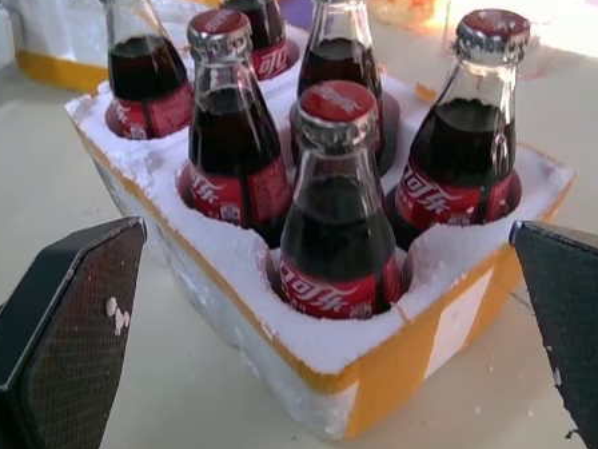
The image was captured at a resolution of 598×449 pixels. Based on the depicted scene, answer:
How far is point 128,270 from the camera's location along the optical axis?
90 mm

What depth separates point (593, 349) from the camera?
81 millimetres

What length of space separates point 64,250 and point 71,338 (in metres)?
0.014

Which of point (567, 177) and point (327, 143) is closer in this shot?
point (327, 143)

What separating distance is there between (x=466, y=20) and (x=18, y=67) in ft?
1.719

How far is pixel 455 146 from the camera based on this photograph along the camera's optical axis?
234 millimetres

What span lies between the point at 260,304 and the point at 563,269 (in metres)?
0.152

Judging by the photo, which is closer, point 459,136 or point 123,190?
point 459,136

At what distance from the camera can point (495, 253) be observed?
236 millimetres

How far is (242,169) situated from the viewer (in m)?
0.250

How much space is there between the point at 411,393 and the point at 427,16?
43.1 cm

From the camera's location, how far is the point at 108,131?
1.020 feet

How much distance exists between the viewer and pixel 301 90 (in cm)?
29.4

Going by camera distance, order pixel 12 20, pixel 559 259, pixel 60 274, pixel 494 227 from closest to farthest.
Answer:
pixel 60 274 → pixel 559 259 → pixel 494 227 → pixel 12 20

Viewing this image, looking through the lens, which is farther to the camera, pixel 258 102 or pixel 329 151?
pixel 258 102

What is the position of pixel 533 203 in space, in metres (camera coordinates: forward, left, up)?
(0.253, -0.108, 0.010)

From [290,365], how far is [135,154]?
0.472 ft

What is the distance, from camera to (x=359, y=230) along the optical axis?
0.204 metres

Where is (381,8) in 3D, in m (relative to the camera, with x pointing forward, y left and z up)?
(0.577, -0.089, 0.236)

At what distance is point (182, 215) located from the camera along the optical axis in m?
0.259

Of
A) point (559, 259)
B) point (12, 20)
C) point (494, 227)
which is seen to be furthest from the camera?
point (12, 20)

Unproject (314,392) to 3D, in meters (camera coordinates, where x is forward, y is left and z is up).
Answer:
(0.221, -0.006, -0.069)

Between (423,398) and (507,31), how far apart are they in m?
0.193
